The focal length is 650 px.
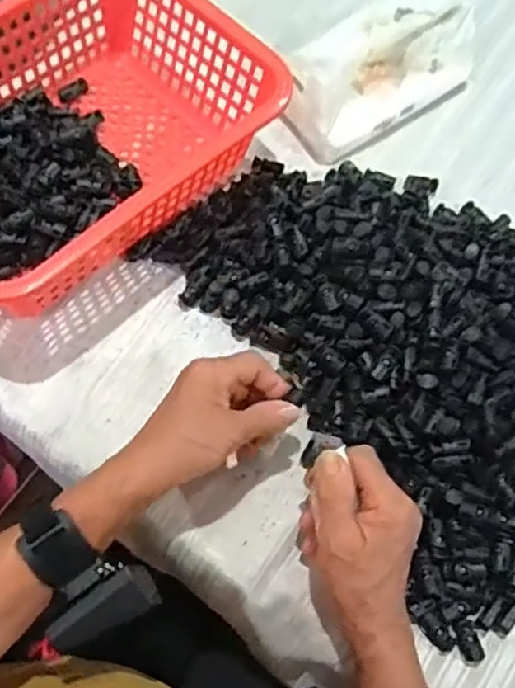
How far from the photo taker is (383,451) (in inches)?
17.84

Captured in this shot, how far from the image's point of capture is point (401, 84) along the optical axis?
60.5 cm

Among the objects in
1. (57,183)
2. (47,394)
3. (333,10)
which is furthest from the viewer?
(333,10)

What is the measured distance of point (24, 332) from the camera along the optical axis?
0.49 metres

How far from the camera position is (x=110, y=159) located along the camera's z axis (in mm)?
555

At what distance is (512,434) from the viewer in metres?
0.46

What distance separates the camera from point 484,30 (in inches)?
27.61

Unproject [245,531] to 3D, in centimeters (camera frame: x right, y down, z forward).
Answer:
(-0.9, 13.2, 43.6)

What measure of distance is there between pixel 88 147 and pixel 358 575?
39.6cm

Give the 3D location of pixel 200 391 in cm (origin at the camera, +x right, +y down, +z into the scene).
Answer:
(-3.6, 3.1, 39.4)

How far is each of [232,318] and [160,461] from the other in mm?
167

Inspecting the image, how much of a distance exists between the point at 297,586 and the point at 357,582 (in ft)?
0.21

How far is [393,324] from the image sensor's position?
0.48m

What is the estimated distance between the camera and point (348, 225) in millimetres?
511

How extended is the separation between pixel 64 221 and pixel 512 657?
44.9 cm

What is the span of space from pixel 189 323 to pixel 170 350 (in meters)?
0.03

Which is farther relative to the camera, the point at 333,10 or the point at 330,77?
the point at 333,10

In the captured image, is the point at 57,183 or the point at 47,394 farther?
the point at 57,183

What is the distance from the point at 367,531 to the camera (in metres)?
0.38

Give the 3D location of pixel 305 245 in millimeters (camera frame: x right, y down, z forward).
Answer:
(32, -68, 514)

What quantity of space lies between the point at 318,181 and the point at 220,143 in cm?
11.4

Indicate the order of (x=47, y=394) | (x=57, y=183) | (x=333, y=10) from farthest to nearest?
(x=333, y=10)
(x=57, y=183)
(x=47, y=394)
